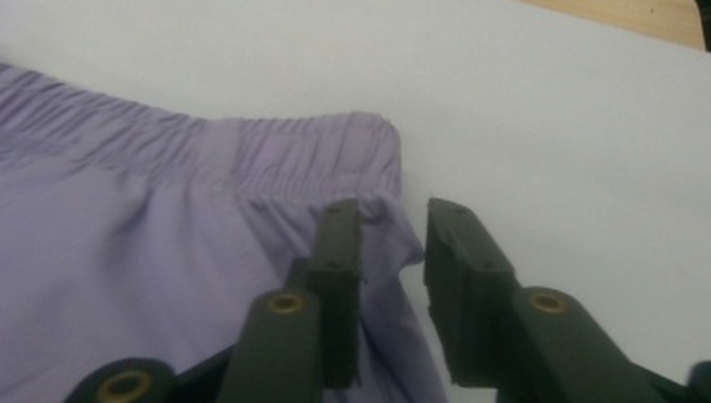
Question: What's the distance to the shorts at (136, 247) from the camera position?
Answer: 13.9 centimeters

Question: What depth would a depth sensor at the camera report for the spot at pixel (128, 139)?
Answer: 16.0 centimeters

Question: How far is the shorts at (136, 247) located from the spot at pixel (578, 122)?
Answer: 17.8 centimeters

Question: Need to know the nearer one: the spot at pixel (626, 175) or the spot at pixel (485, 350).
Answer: The spot at pixel (485, 350)

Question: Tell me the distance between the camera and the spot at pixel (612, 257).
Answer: 15.4 centimeters

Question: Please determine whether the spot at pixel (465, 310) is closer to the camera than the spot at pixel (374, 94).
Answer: Yes

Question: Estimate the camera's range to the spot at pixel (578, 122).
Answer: 18.2 centimeters

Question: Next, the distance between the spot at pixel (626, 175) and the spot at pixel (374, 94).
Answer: 10.6 centimeters

